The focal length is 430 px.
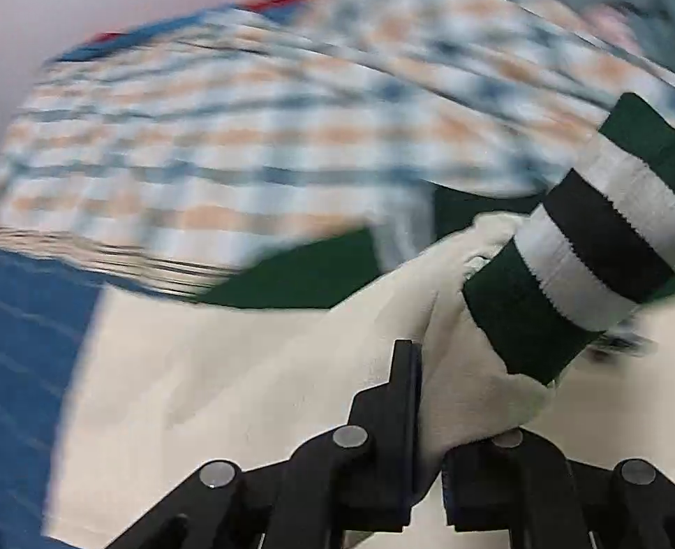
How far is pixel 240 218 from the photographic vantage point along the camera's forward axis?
1.590 feet

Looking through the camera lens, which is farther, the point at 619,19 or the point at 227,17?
the point at 227,17

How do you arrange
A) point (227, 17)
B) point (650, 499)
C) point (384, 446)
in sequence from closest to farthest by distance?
1. point (650, 499)
2. point (384, 446)
3. point (227, 17)

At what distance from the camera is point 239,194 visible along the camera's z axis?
19.91 inches

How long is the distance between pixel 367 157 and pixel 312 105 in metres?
0.148

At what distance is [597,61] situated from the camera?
446 millimetres

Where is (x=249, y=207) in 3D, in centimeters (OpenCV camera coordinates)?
(-10.4, -7.6, 49.1)

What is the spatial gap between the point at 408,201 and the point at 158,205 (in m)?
0.327

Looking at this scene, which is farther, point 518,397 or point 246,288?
point 246,288

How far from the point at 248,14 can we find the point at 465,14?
452mm

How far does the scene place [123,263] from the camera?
1.584 feet

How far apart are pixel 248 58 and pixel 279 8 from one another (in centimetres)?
22.2

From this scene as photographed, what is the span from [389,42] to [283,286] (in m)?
0.414

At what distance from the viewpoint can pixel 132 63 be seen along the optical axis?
0.795m

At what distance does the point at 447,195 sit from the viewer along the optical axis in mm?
424

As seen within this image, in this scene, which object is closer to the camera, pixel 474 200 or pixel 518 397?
pixel 518 397

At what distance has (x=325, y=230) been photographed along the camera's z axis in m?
0.444

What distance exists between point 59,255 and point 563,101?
0.705 meters

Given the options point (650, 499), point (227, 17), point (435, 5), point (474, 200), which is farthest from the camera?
point (227, 17)

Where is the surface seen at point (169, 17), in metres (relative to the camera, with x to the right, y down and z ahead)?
(-0.471, -0.637, 0.904)

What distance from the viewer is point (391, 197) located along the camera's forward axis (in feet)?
1.478

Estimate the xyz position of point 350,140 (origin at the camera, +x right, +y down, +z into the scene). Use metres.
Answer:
(0.014, -0.169, 0.522)

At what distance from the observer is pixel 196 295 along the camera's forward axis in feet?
1.428
